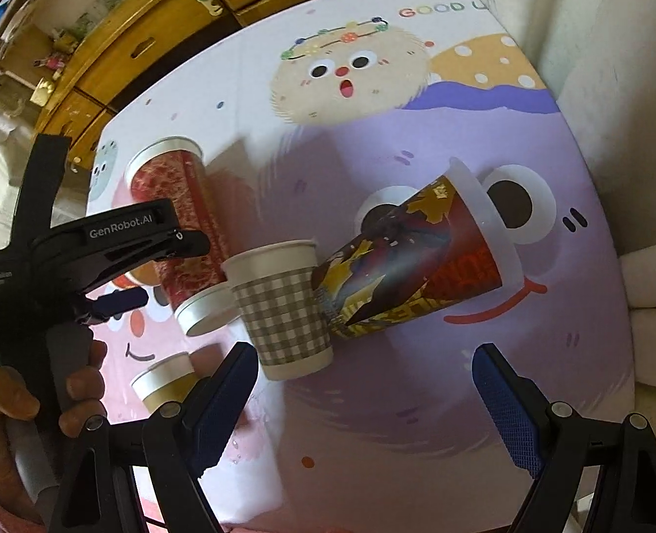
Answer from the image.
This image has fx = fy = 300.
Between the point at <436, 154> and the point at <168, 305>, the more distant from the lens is the point at <168, 305>.
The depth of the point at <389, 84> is ten inches.
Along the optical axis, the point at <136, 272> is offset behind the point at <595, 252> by three inches.
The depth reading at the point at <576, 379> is seven inches.
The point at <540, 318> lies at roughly eight inches from the camera.
